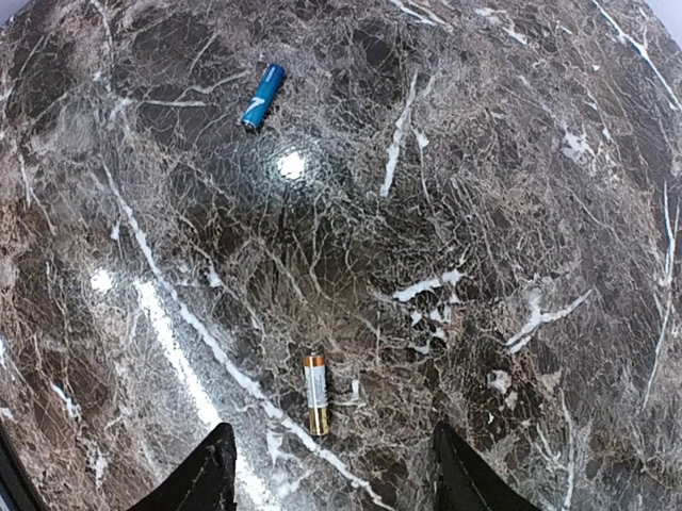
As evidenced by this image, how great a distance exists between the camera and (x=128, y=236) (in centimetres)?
19.2

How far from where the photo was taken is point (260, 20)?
8.19 inches

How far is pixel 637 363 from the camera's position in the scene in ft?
0.598

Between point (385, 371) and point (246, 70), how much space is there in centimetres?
19.4

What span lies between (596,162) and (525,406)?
166 millimetres

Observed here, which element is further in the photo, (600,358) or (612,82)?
(612,82)

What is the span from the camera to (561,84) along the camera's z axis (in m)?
0.203

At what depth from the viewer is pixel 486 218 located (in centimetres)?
19.3

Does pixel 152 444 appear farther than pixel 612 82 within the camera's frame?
No

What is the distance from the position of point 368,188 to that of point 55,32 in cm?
30.4

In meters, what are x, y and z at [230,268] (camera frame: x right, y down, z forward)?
(-0.054, 0.007, 0.190)

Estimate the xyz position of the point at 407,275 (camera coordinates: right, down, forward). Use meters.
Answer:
(0.040, 0.010, 0.190)

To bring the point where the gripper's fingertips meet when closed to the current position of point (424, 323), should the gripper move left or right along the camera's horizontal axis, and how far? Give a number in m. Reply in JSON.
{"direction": "right", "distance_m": 0.049}

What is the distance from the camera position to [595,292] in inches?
7.39

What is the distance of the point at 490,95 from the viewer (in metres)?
0.201

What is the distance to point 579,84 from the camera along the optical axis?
20.3 centimetres

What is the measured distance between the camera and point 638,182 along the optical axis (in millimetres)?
195

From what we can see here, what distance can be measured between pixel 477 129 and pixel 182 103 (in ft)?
0.596

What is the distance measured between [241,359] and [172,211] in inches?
3.60

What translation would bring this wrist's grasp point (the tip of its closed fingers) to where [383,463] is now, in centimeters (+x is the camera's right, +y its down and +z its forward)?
(2.8, 6.3, 8.5)

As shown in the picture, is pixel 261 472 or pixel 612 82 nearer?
pixel 261 472

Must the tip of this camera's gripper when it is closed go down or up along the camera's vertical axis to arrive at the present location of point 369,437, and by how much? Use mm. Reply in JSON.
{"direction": "down", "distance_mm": 46}

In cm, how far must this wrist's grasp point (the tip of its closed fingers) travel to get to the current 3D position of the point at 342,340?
9.3

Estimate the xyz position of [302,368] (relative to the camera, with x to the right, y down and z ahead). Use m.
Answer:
(-0.015, 0.059, 0.185)

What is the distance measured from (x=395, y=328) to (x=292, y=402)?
6.8 cm
